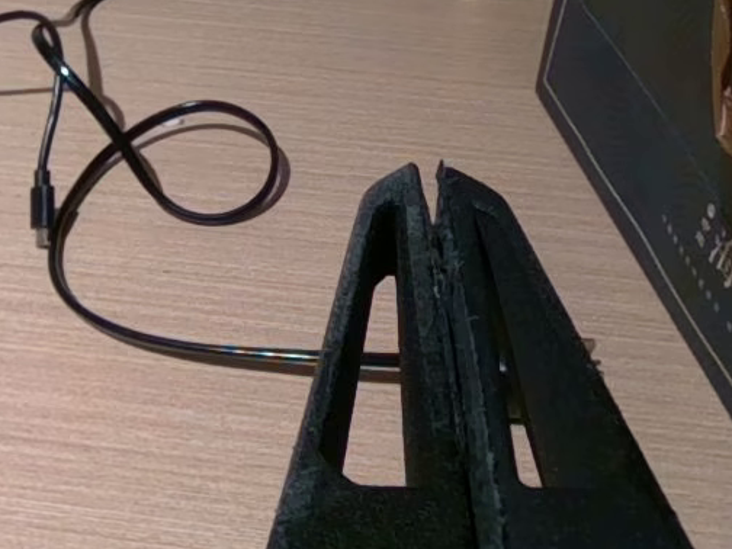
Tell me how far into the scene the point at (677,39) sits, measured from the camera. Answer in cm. Around 30.1cm.
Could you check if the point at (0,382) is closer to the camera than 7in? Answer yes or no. no
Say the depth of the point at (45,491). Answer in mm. Roughly 272mm.
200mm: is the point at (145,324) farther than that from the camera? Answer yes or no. yes
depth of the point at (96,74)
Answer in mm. Estimated at 426mm.
